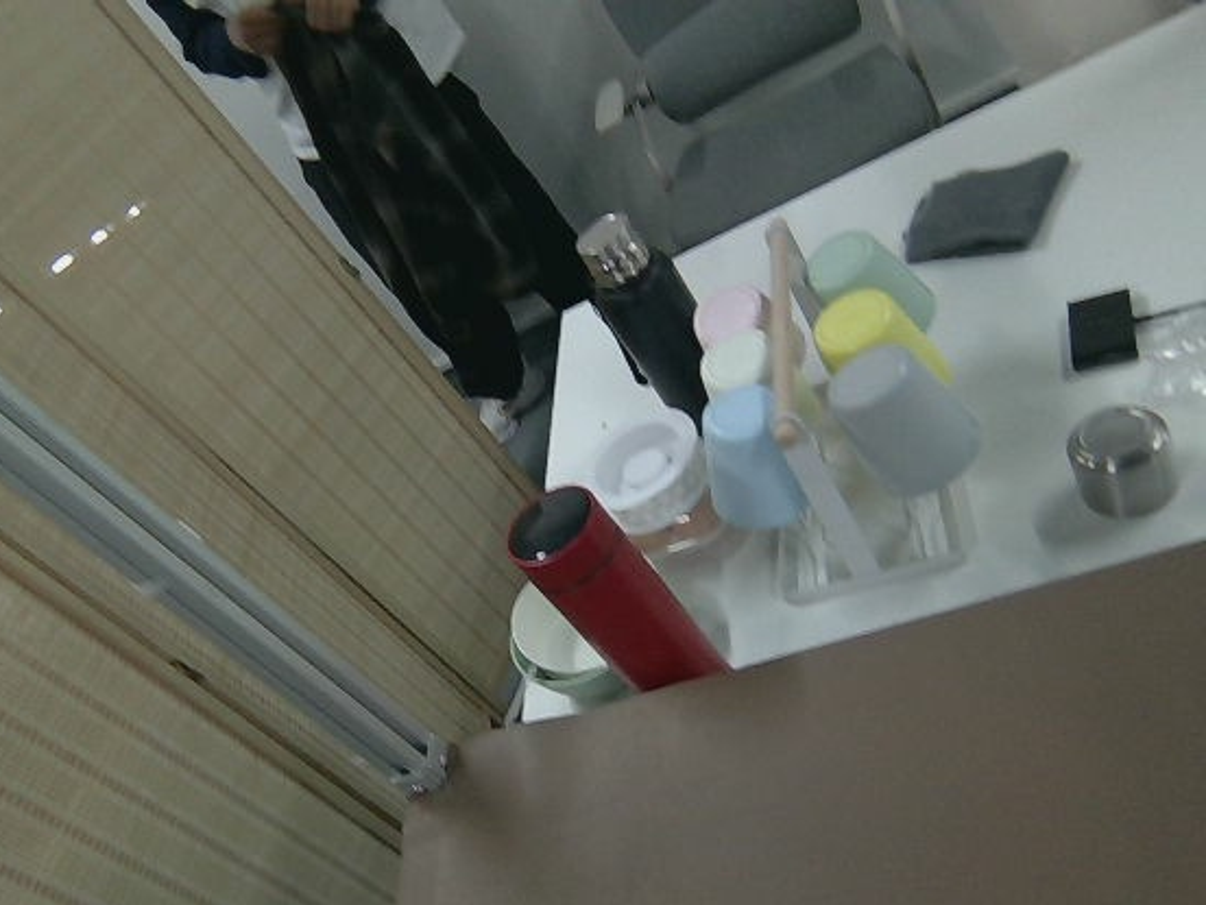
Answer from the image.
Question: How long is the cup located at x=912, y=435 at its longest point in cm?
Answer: roughly 11.1 cm

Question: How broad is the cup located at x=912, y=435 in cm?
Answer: roughly 7.2 cm

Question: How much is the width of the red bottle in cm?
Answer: roughly 6.6 cm

